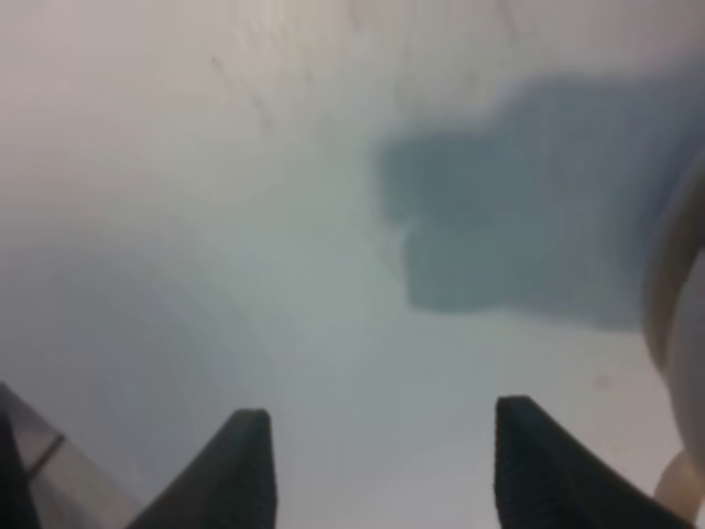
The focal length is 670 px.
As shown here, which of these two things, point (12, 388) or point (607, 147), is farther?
point (12, 388)

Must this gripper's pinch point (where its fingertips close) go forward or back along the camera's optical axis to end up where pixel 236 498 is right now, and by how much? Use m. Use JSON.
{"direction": "back", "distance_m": 0.032}

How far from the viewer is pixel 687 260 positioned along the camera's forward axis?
0.144m

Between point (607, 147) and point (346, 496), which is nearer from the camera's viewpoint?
point (607, 147)

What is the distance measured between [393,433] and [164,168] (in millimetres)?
94

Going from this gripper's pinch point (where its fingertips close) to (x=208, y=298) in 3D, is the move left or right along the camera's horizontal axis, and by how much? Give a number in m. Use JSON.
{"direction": "left", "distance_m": 0.041}

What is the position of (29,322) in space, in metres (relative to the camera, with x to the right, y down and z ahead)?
(-0.093, 0.016, 0.194)

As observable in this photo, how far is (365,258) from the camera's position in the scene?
0.529 feet

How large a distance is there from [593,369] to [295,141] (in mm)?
90

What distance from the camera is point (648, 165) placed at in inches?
5.40

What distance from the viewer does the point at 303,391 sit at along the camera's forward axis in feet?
0.612

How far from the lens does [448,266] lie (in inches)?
6.21

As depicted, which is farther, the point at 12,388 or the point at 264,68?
the point at 12,388

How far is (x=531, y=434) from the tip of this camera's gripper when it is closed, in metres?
0.032

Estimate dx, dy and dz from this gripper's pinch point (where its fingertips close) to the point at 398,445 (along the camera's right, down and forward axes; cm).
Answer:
(1.0, 2.1, 6.9)

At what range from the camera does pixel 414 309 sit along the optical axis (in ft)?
0.543

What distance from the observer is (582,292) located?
0.507 feet

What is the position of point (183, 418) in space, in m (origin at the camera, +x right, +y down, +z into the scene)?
(-0.051, 0.046, 0.201)

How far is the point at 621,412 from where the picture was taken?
0.555 feet

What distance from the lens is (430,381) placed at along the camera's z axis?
17.6 centimetres

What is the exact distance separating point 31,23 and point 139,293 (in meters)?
0.070

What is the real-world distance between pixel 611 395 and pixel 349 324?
0.220 feet

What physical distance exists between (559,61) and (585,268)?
0.047 m

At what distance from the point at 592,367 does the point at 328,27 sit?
3.95 inches

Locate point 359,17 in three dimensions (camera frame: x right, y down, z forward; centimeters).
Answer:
(0.1, -4.9, 13.4)
